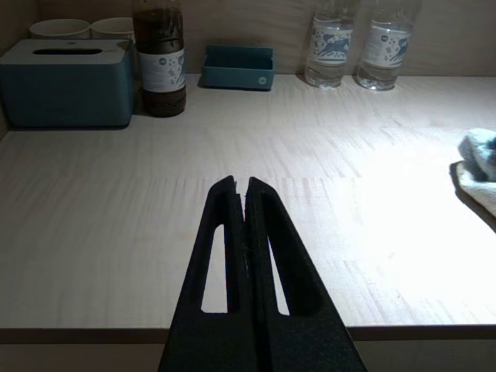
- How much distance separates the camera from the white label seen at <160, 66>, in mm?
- Looks like 533 millimeters.
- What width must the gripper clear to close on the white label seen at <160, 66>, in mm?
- Best guess: 56 millimeters.
